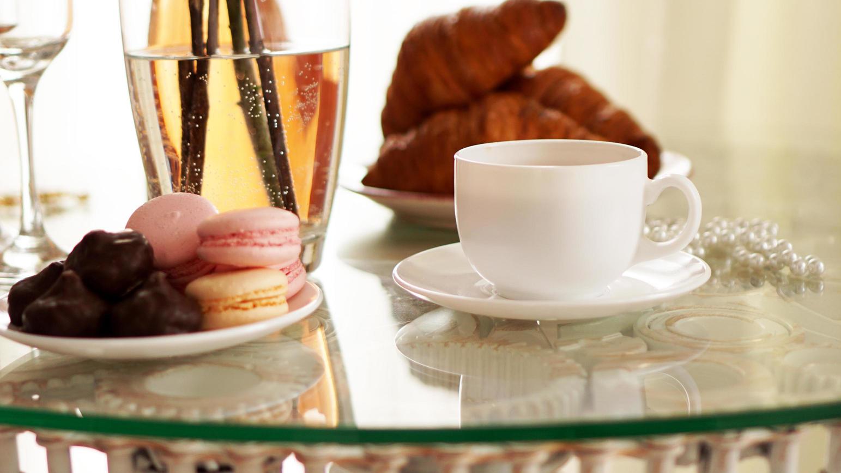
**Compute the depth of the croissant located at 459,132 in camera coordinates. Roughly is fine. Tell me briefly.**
About 86 cm.

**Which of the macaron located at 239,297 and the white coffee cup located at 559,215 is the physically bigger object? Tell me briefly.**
The white coffee cup is bigger.

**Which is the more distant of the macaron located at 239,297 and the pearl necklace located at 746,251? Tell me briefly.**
The farther one is the pearl necklace.

